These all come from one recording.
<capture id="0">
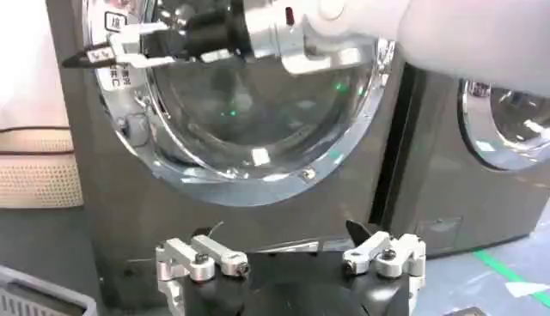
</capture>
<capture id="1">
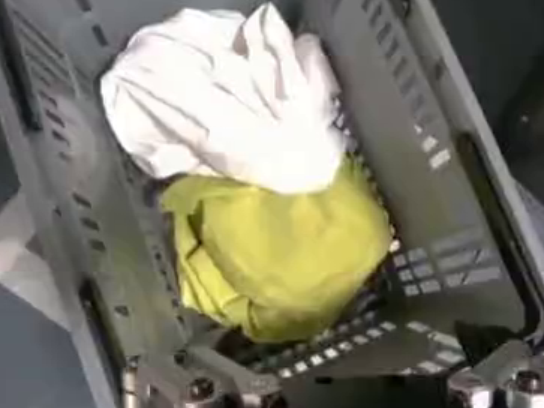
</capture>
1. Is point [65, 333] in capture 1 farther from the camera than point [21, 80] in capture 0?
No
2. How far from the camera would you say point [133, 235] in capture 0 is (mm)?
568
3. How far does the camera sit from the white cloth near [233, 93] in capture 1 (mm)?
464
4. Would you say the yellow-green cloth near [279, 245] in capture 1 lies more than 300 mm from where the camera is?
Yes
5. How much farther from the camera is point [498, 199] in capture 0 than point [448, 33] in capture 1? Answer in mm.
288
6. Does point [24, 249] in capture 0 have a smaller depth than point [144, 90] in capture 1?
No
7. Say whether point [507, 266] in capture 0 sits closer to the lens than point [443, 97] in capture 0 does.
No
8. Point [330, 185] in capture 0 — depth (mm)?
696
